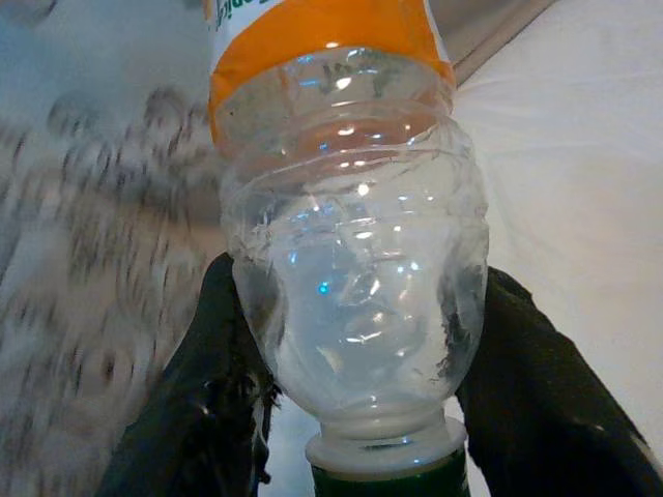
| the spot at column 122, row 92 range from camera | 21.6cm |
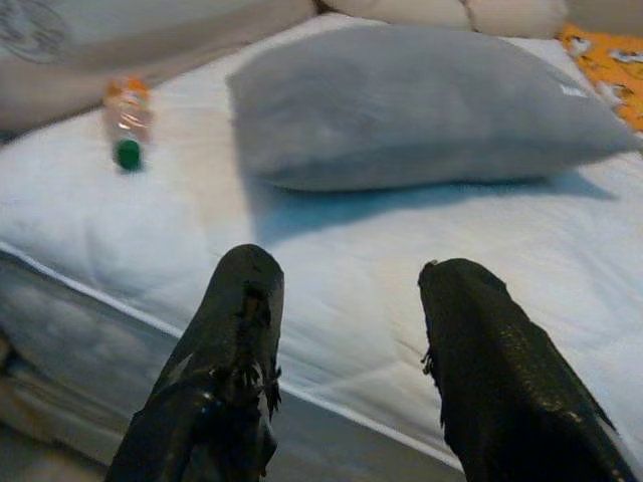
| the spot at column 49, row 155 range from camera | 46.4cm |
